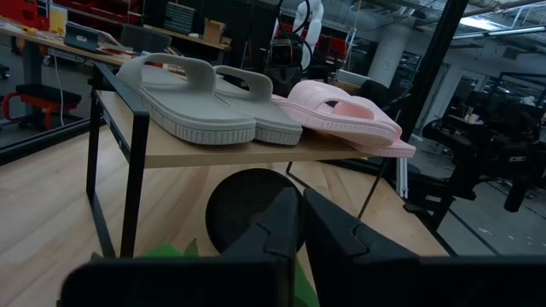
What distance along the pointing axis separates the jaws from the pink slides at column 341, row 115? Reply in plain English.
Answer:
21.6 centimeters along the approach axis.
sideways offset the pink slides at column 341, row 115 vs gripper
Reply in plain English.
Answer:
Estimate: 6.5 centimeters to the right.
